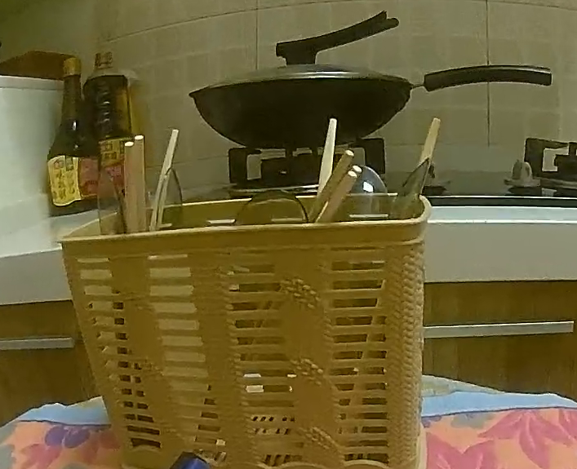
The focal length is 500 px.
What distance is there between pixel (559, 400) and pixel (565, 320)? I need it in centimetres.
Answer:
11.2 cm
For this image, determine the depth of pixel (32, 373). I need it in centimetres.
Answer:
49.8 cm
In this photo, does pixel (394, 203) lie less than 50 cm from the point the shot was taken from? True or false?
Answer:
true
what's the gap in depth from pixel (559, 400) to pixel (464, 178)
I need it in centimetres.
Answer:
45.8 cm
Quick one: how much further out is pixel (565, 320) than pixel (193, 223)? I need it in centimetres.
Answer:
8.3 cm
